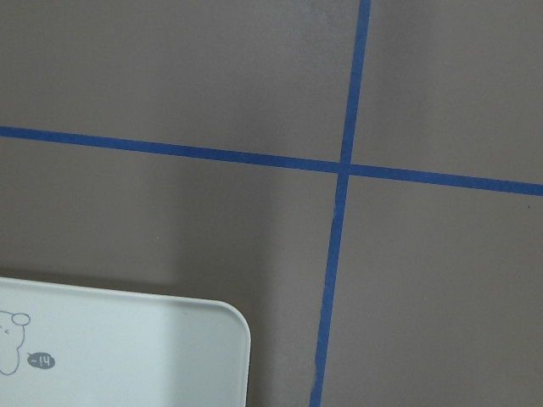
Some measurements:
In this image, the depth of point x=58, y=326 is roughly 38cm.
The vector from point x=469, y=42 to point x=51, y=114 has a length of 39cm.
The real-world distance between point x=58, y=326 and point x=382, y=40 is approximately 41cm.
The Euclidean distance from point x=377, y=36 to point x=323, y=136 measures 10cm.
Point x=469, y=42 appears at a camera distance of 35cm.
